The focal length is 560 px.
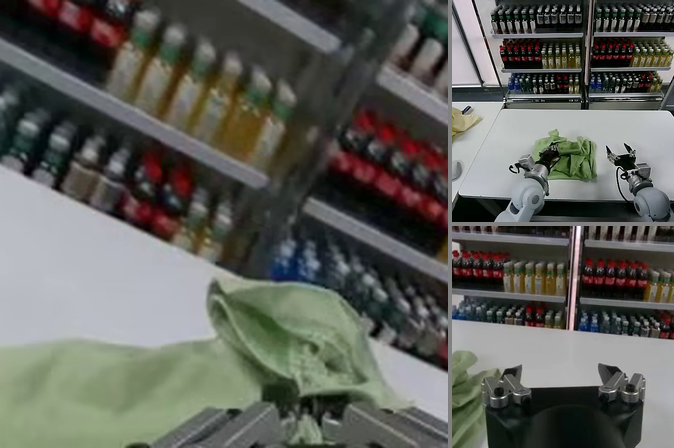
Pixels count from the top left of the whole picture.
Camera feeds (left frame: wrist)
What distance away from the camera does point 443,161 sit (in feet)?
4.891

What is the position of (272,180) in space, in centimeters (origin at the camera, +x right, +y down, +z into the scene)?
(12.0, -10.3, 135.2)

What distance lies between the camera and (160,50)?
4.283 feet

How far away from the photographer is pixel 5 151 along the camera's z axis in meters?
1.359

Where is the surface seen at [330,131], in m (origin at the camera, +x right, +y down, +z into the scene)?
(0.237, -0.204, 1.232)

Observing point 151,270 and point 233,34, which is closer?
point 151,270

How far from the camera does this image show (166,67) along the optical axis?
1306mm

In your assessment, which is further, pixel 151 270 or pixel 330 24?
pixel 330 24

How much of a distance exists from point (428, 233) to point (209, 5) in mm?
843

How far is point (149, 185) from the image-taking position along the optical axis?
1388 mm

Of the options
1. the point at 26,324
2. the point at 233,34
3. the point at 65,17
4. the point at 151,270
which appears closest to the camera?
the point at 26,324

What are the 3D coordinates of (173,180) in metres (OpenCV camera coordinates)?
(-0.121, -0.106, 1.421)

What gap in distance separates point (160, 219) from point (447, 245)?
772 millimetres

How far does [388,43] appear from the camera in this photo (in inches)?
46.67

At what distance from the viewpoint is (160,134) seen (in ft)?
4.356

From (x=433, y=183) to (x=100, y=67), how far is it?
0.865 meters

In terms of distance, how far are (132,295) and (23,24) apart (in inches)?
39.16

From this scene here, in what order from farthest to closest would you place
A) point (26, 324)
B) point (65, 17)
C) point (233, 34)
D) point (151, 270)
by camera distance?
point (233, 34) > point (65, 17) > point (151, 270) > point (26, 324)

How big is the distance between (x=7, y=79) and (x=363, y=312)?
1.103m

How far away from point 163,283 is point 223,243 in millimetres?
938

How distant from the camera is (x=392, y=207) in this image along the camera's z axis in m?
1.450

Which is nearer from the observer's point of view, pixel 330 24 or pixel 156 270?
pixel 156 270

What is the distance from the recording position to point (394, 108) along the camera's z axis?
1.600 meters
